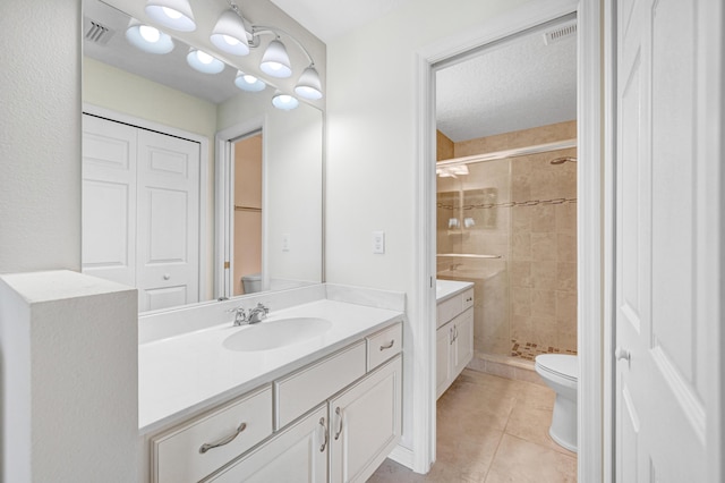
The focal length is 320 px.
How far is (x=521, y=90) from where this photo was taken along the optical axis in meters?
2.40

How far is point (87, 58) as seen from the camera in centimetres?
103

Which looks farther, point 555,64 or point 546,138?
point 546,138

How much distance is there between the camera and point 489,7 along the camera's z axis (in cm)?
141

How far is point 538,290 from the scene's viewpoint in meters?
2.90

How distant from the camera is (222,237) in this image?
149 centimetres

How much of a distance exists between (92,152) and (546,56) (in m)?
2.41

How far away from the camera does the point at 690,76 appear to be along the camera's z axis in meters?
0.41

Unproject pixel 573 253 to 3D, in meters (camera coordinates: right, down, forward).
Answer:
(1.81, 0.10, 2.75)

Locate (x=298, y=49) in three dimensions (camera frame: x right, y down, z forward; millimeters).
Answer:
(-357, -1072, 1788)

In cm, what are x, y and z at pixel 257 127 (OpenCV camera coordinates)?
(-54, -59, 165)

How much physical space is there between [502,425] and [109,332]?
2179 mm

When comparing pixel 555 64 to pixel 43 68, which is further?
pixel 555 64

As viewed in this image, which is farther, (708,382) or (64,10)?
(64,10)

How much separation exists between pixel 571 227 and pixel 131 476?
125 inches

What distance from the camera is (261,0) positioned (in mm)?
1573

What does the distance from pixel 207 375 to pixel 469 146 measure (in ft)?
10.8

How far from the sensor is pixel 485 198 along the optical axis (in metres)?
3.14

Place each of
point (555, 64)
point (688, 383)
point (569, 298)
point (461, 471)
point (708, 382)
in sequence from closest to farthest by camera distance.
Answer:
point (708, 382), point (688, 383), point (461, 471), point (555, 64), point (569, 298)

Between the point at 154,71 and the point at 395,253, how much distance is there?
129 centimetres

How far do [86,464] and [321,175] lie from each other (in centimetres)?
163

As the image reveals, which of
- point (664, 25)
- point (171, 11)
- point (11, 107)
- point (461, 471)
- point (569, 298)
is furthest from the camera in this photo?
point (569, 298)

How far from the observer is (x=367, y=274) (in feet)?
5.85
